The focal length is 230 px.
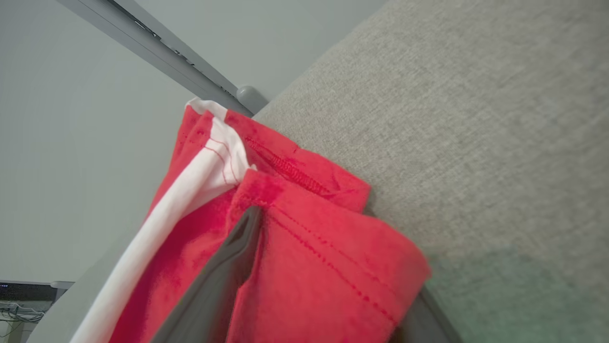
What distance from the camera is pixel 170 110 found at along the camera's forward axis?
47.0 centimetres

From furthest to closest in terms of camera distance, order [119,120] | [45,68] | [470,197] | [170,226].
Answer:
[119,120], [45,68], [170,226], [470,197]

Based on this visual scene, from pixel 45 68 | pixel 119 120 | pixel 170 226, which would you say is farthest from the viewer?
pixel 119 120

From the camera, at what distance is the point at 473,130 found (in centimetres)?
9.9

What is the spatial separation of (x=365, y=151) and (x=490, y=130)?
54 mm

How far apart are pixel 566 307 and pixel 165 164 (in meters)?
0.665

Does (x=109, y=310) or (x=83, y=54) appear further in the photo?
(x=83, y=54)

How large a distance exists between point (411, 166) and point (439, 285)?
5.2cm

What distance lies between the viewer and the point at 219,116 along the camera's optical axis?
0.463 feet

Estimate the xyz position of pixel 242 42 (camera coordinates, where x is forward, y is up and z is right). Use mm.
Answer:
(405, 257, -109)

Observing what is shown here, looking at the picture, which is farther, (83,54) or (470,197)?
(83,54)

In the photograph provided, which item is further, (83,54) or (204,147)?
(83,54)

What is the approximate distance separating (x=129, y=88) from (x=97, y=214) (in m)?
0.438

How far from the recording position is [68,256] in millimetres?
686

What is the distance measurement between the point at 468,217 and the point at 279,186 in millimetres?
81

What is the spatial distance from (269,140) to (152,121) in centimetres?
45.6

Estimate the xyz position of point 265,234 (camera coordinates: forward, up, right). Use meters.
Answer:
(0.103, -0.019, -0.017)

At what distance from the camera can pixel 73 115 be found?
1.364ft

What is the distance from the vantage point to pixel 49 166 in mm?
484

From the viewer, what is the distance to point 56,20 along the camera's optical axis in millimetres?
301

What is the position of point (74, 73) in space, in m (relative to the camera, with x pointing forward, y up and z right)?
(0.364, 0.189, -0.373)

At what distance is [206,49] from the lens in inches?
15.78

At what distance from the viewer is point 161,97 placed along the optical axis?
44.2 cm
